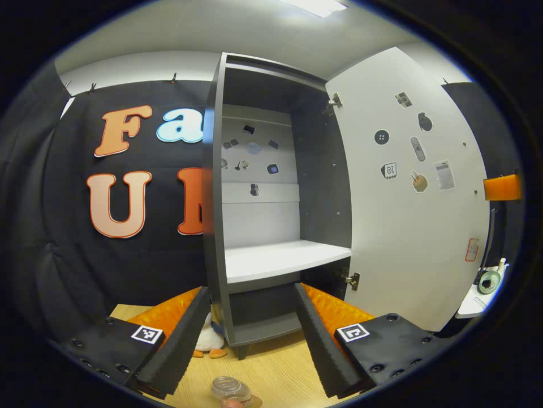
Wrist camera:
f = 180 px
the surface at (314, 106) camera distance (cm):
58.3
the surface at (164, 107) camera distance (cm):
68.0
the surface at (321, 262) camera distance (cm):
39.2
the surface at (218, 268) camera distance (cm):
28.2
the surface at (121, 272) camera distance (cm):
52.9
